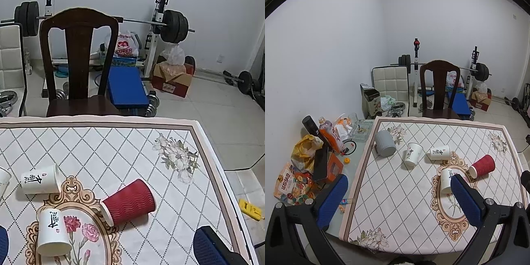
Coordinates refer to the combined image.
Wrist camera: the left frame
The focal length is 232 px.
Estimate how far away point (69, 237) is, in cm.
50.5
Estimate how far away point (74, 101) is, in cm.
135.2
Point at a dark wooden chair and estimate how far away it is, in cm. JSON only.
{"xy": [80, 58], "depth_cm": 118.5}
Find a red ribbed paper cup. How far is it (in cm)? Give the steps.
Position in the image: (129, 202)
Edges: (102, 214), (151, 192)
Span in the image = √((151 − 102)² + (214 − 192)²) = 54 px
Real span ≈ 11.8 cm
Depth = focal length × real span ÷ span in the image = 232 × 11.8 ÷ 54 = 50.7 cm
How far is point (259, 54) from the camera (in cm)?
226.2
